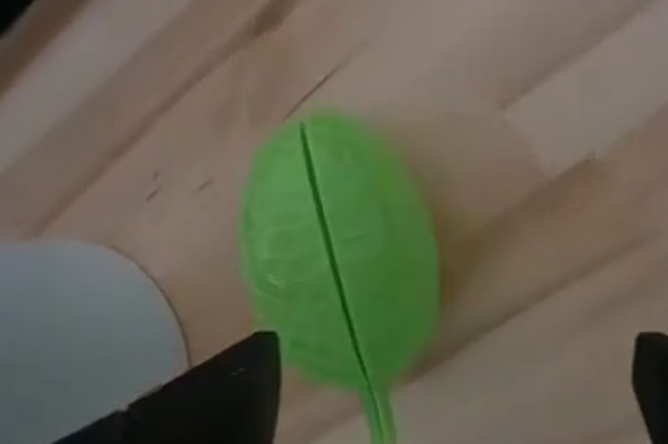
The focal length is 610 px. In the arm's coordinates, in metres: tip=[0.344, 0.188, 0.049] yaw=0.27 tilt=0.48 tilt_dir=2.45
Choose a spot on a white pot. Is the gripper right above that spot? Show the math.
White pot: pixel (10, 349)
Where the gripper would land: (504, 337)
Gap right in the image ~ -0.109 m
Gap up in the image ~ 0.000 m
Image right, in the arm's axes = (cos(yaw), sin(yaw)) = (cos(0.27), sin(0.27)) = (0.964, 0.267)
Image up, in the arm's axes = (-sin(yaw), cos(yaw)) = (-0.267, 0.964)
Move = gap right * image right + gap up * image up = -0.109 * (0.964, 0.267) + 0.000 * (-0.267, 0.964) = (-0.105, -0.029) m
Target = tip + move = (0.344, 0.188) + (-0.105, -0.029) = (0.239, 0.159) m
Length of the move = sqrt((-0.105)**2 + (-0.029)**2) = 0.109 m
Lined up (within 0.02 m)? 0.109 >= 0.02, so no
